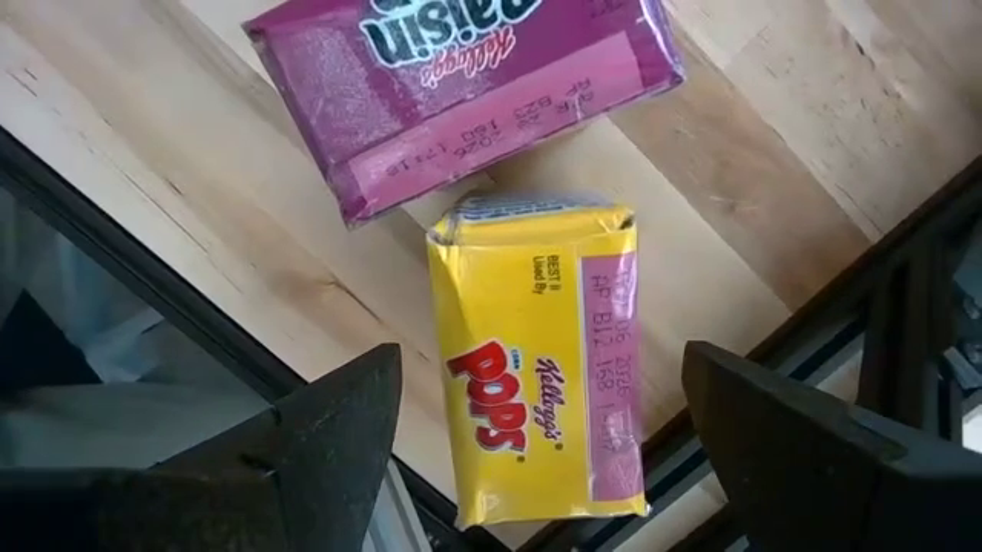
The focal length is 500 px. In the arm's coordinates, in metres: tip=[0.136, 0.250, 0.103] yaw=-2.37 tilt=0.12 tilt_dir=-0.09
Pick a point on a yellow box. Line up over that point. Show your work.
Yellow box: at (533, 259)
Going straight down, the gripper lands at: (547, 361)
Error right in the image ≈ -0.004 m
Error up in the image ≈ 0.025 m
Image right, in the arm's axes = (cos(yaw), sin(yaw)) = (cos(-2.37), sin(-2.37)) = (-0.717, -0.697)
Image up, in the arm's axes = (-sin(yaw), cos(yaw)) = (0.697, -0.717)
Move = error right × image right + error up × image up = -0.004 × (-0.717, -0.697) + 0.025 × (0.697, -0.717) = (0.020, -0.015) m
Target = tip + move = (0.136, 0.250) + (0.020, -0.015) = (0.156, 0.235) m
Distance to move = √(0.020² + (-0.015)²) = 0.025 m
Lined up before moving (within 0.02 m)? 0.025 ≥ 0.02, so no
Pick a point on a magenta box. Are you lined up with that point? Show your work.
Magenta box: at (427, 85)
Going straight down, the gripper lands at: (547, 361)
Error right in the image ≈ -0.023 m
Error up in the image ≈ 0.056 m
Image right, in the arm's axes = (cos(yaw), sin(yaw)) = (cos(-2.37), sin(-2.37)) = (-0.717, -0.697)
Image up, in the arm's axes = (-sin(yaw), cos(yaw)) = (0.697, -0.717)
Move = error right × image right + error up × image up = -0.023 × (-0.717, -0.697) + 0.056 × (0.697, -0.717) = (0.056, -0.024) m
Target = tip + move = (0.136, 0.250) + (0.056, -0.024) = (0.192, 0.226) m
Distance to move = √(0.056² + (-0.024)²) = 0.061 m
Lined up (within 0.02 m)? 0.061 ≥ 0.02, so no
